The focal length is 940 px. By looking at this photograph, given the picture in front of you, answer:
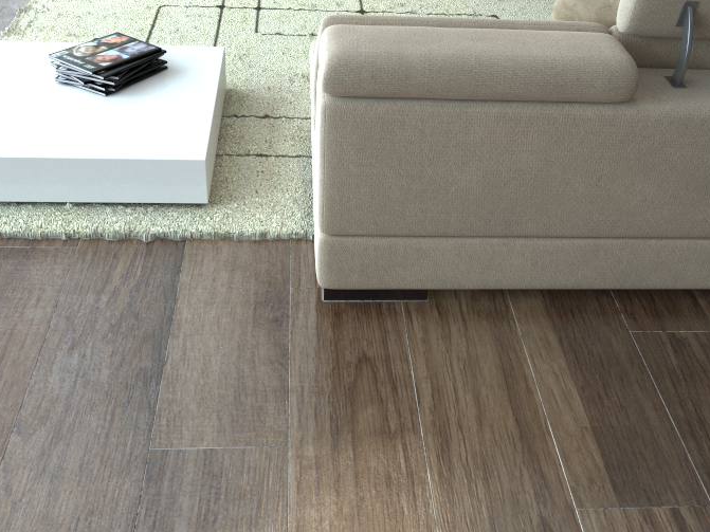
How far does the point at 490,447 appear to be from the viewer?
6.87 ft

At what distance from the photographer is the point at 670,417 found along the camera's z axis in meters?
2.20

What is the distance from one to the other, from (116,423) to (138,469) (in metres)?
0.15

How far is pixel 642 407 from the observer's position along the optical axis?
7.29 feet

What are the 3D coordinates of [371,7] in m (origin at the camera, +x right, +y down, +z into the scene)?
(0.08, -1.23, 4.46)

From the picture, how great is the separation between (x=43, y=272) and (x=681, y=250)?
5.66 feet

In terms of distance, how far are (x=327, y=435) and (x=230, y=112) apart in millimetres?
1675

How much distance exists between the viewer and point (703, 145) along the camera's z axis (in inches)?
90.5

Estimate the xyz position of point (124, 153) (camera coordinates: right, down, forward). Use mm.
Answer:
(-675, -329, 2786)

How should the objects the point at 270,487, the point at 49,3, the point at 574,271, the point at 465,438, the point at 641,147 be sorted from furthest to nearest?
the point at 49,3
the point at 574,271
the point at 641,147
the point at 465,438
the point at 270,487

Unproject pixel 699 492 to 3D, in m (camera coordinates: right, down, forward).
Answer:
(0.75, 0.49, 2.00)

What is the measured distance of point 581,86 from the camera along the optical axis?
7.19 feet

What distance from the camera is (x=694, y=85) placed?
7.76 ft

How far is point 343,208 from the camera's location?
7.71 feet

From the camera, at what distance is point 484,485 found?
6.56ft

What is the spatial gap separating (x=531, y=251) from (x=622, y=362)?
1.21 feet

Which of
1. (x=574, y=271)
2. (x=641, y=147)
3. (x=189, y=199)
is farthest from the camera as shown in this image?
(x=189, y=199)

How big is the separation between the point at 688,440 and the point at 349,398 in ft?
2.59

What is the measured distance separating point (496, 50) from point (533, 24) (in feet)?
0.85

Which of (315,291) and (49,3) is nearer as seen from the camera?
(315,291)

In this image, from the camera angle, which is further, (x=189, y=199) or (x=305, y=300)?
(x=189, y=199)

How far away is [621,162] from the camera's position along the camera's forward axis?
231cm

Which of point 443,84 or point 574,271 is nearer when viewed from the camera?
point 443,84
